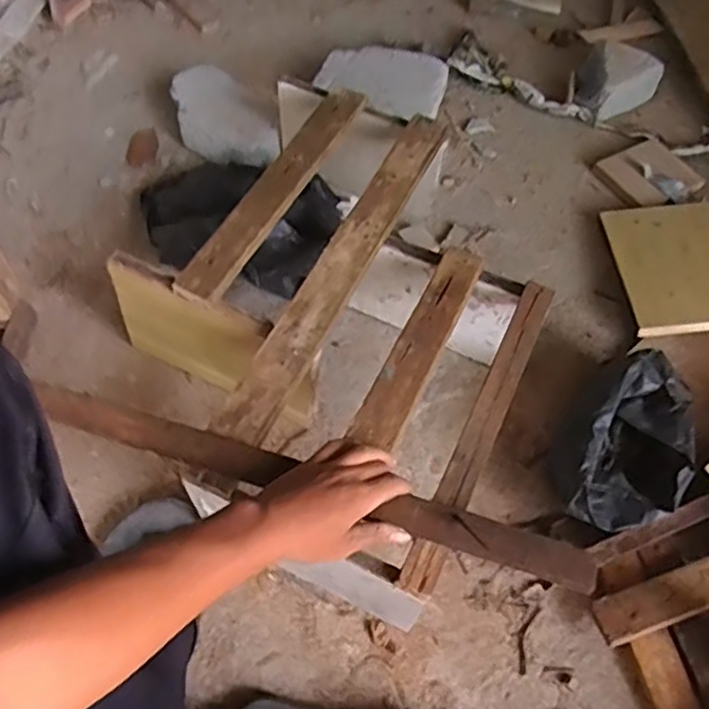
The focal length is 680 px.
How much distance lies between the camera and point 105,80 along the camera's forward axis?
1181 mm

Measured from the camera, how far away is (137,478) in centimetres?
79.6

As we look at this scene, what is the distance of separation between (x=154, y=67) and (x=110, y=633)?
1079mm

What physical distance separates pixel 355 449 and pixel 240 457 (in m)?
0.11

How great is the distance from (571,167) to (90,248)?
75.0 cm

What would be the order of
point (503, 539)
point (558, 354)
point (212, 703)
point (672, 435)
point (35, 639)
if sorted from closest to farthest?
point (35, 639), point (503, 539), point (212, 703), point (672, 435), point (558, 354)

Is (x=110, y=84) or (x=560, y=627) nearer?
(x=560, y=627)

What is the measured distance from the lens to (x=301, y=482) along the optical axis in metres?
0.56

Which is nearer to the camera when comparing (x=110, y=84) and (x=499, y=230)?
(x=499, y=230)

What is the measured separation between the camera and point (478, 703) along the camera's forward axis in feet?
2.24

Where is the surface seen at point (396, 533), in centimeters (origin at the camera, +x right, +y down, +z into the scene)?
(3.6, 15.3, 58.2)

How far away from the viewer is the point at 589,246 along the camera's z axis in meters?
0.99

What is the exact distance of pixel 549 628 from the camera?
723 mm

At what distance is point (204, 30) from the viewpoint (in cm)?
125.5

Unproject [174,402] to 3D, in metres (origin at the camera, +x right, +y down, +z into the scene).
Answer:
(-0.227, 0.061, 0.858)

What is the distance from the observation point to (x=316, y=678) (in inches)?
27.31

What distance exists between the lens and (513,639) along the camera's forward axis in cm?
71.4

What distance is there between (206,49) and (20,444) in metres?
1.05

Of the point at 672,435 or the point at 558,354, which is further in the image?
the point at 558,354

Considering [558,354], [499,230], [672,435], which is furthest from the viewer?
[499,230]

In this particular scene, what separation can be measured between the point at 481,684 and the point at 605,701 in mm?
125

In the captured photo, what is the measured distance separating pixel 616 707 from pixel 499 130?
2.806ft

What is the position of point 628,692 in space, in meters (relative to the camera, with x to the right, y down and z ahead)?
(0.278, 0.343, 0.691)
